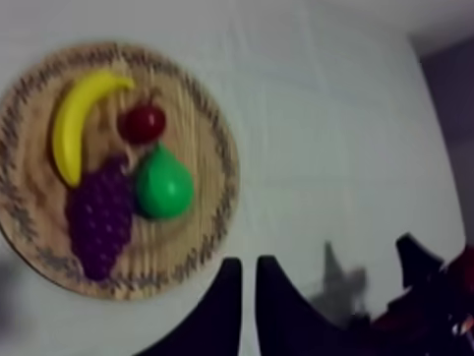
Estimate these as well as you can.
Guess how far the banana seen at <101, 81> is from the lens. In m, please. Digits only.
0.407

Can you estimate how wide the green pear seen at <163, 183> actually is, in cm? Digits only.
6.9

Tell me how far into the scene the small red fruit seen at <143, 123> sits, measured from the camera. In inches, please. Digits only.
16.7

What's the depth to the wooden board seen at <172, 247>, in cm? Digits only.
44.9

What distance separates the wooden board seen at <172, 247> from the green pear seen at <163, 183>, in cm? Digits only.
8.8

